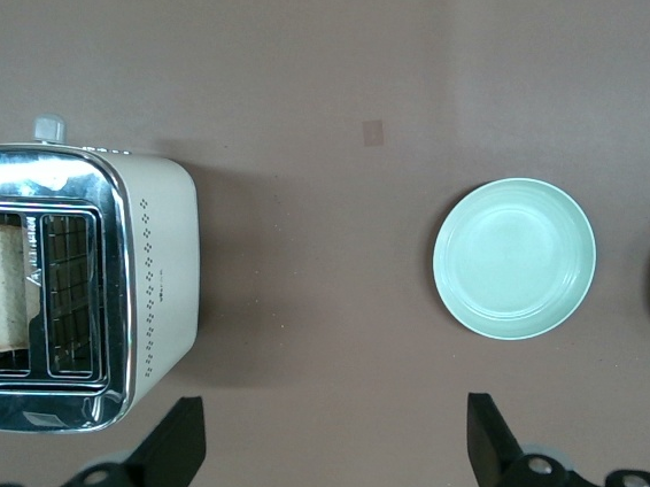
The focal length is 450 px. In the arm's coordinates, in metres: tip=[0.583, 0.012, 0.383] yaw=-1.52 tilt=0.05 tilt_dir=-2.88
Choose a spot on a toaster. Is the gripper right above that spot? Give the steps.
Toaster: pixel (99, 229)
Going straight down, the gripper lands at: (355, 243)
Gap right in the image: about -0.205 m
Gap up in the image: about 0.044 m
Image right, in the arm's axes = (cos(yaw), sin(yaw)) = (cos(-1.52), sin(-1.52)) = (0.051, -0.999)
Image up, in the arm's axes = (-sin(yaw), cos(yaw)) = (0.999, 0.051)
Move = gap right * image right + gap up * image up = -0.205 * (0.051, -0.999) + 0.044 * (0.999, 0.051) = (0.034, 0.207) m
New position = tip + move = (0.583, 0.012) + (0.034, 0.207) = (0.617, 0.219) m
Length of the move = sqrt(0.034^2 + 0.207^2) = 0.210 m
Lined up (within 0.02 m)? 0.210 >= 0.02, so no
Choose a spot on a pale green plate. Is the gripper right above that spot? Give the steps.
Pale green plate: pixel (515, 248)
Going straight down, the gripper lands at: (355, 243)
Gap right in the image: about 0.199 m
Gap up in the image: about -0.009 m
Image right, in the arm's axes = (cos(yaw), sin(yaw)) = (cos(-1.52), sin(-1.52)) = (0.051, -0.999)
Image up, in the arm's axes = (-sin(yaw), cos(yaw)) = (0.999, 0.051)
Move = gap right * image right + gap up * image up = 0.199 * (0.051, -0.999) + (-0.009) * (0.999, 0.051) = (0.001, -0.199) m
New position = tip + move = (0.583, 0.012) + (0.001, -0.199) = (0.584, -0.187) m
Length of the move = sqrt(0.001^2 + (-0.199)^2) = 0.199 m
Lined up (within 0.02 m)? 0.199 >= 0.02, so no
